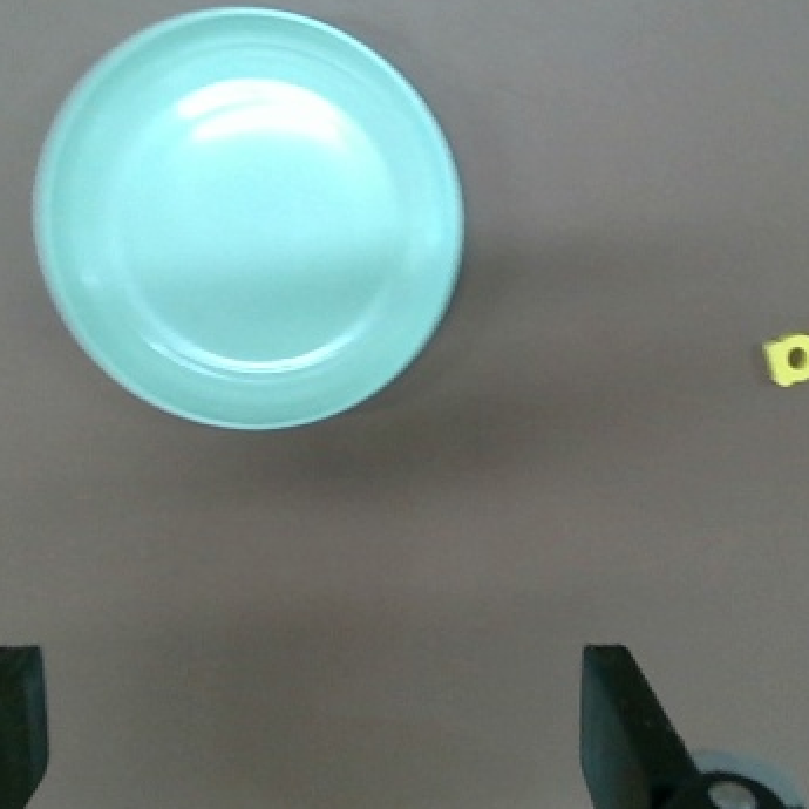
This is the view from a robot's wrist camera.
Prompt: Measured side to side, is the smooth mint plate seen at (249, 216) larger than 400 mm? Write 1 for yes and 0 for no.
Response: 0

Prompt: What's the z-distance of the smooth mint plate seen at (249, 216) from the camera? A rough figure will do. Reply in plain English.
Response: Maybe 443 mm.

